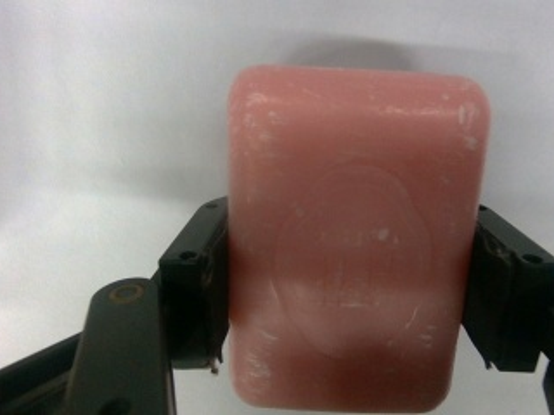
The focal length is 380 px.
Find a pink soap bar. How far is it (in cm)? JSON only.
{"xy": [357, 142], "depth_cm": 6.2}
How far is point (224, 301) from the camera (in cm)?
7.6
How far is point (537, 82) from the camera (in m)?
0.102
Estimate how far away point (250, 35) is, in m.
0.098
